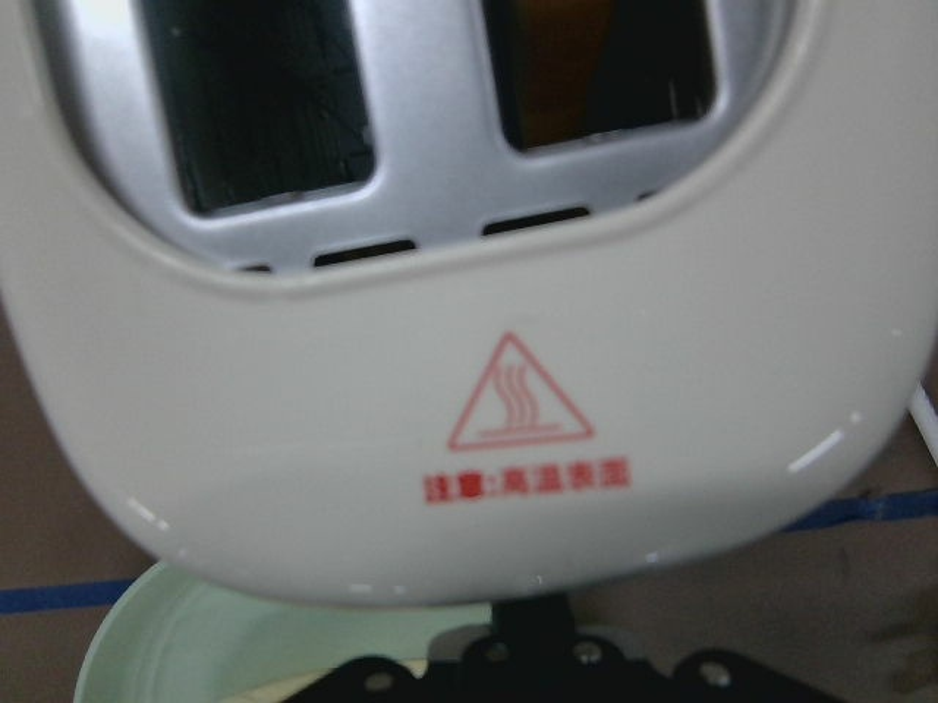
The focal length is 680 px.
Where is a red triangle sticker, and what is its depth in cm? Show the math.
Position in the image: (516, 409)
Edges: (510, 332), (521, 446)
Size in the image = sqrt((521 - 510)^2 + (446 - 332)^2) = 115 px
Physical size ≈ 1.4 cm
Distance = focal length * physical size / size in the image = 680 * 1.4 / 115 = 8.3 cm
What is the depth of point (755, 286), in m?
0.081
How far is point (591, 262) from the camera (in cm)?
8.2
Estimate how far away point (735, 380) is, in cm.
8.3
